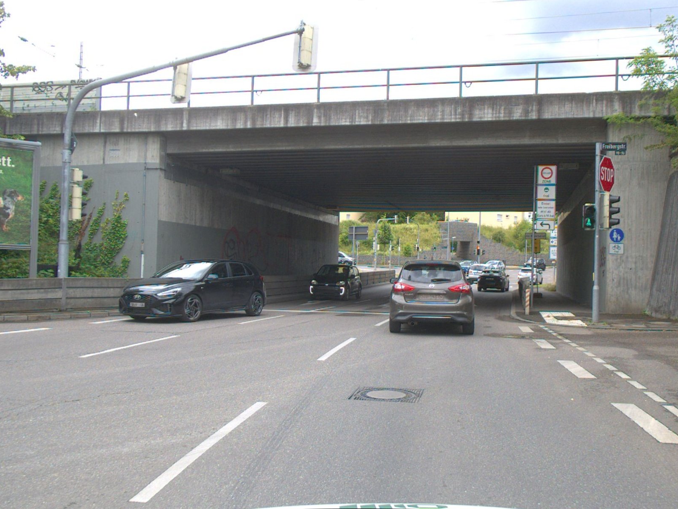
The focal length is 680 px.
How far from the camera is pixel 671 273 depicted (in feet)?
59.5

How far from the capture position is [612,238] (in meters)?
19.6

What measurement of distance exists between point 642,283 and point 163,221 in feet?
51.0

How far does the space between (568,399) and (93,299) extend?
13.7 meters

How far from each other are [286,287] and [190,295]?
1306cm

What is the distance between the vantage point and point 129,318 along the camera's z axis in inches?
686

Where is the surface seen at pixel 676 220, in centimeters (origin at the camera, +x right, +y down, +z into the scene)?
(913, -88, 1826)

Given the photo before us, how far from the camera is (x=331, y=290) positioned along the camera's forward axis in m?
28.6

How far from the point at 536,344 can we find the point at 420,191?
21.5 meters

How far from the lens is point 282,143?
2299 centimetres

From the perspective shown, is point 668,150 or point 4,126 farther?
point 4,126

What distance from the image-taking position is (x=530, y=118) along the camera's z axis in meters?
20.2

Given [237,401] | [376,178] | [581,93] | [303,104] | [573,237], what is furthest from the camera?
[573,237]

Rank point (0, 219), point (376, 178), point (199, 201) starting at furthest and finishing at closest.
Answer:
point (376, 178), point (199, 201), point (0, 219)

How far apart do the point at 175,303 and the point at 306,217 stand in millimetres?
24120

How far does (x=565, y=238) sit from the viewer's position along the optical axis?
120 ft

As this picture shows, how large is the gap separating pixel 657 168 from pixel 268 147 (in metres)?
12.2

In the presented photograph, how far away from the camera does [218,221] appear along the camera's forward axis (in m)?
28.2

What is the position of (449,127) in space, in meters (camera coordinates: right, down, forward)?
(3.49, -3.80, 21.46)

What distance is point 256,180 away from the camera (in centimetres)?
2992

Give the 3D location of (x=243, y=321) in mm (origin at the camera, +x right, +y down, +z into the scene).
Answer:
(-2357, 1560, 16919)

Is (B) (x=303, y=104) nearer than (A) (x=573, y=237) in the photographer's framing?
Yes

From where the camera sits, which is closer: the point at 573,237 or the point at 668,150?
the point at 668,150
